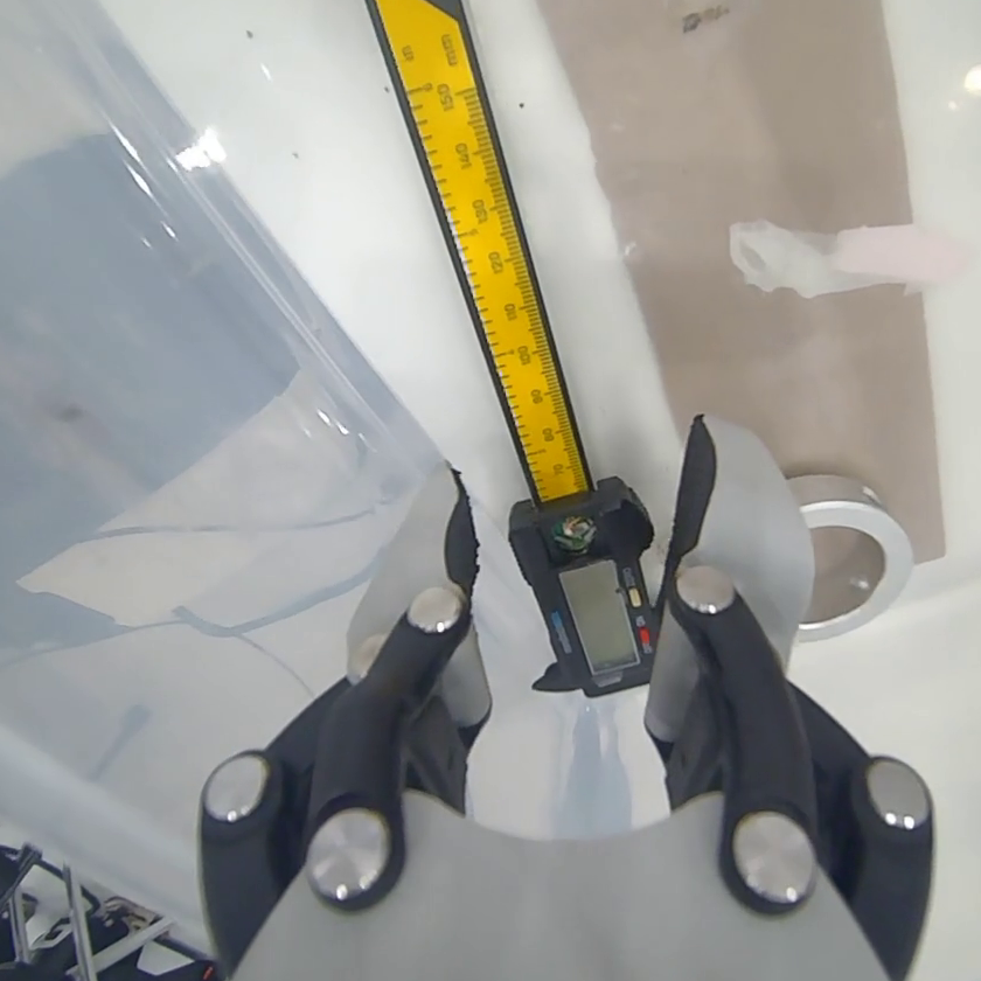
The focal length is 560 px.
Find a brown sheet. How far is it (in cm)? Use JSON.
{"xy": [717, 27], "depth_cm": 9.6}
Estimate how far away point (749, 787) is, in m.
0.06
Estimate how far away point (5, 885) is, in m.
1.02
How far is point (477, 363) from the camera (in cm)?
13.3
